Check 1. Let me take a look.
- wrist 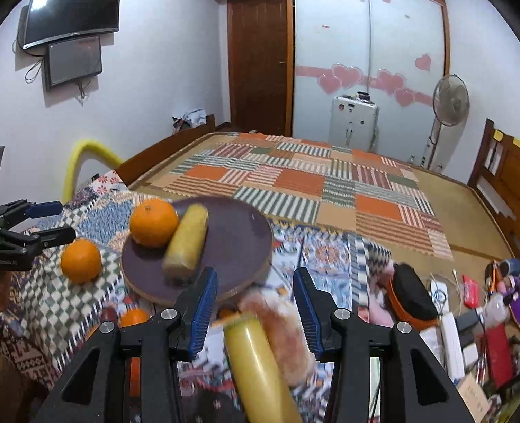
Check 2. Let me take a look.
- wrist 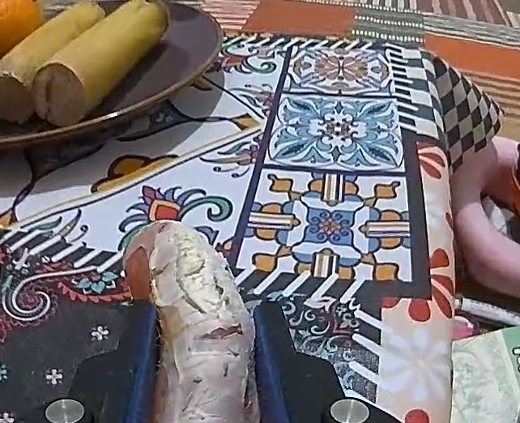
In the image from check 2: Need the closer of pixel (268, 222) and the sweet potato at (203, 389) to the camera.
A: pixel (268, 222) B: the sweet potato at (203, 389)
B

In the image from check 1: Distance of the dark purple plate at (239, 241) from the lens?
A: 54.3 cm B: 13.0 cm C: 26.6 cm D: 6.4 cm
C

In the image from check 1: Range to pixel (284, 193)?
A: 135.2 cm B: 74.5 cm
B

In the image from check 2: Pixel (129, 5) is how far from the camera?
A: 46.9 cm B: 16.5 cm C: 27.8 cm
C

